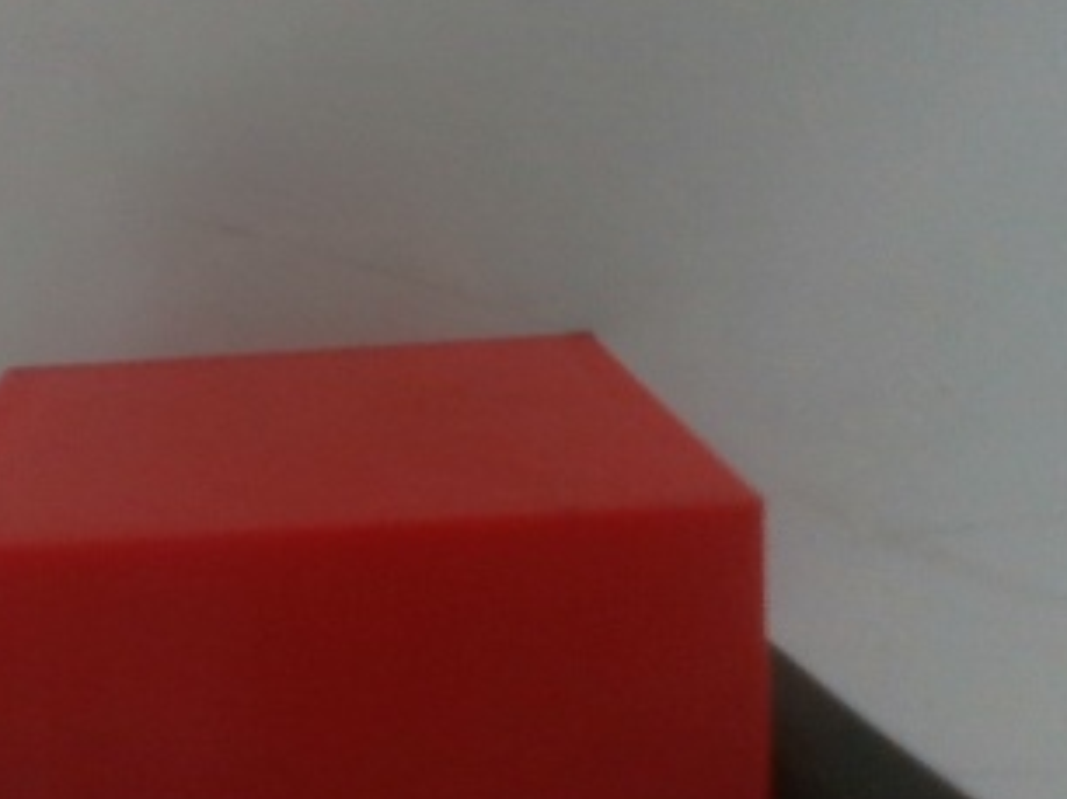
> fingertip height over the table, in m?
0.037m
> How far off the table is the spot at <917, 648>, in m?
0.000m
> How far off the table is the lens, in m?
0.151m
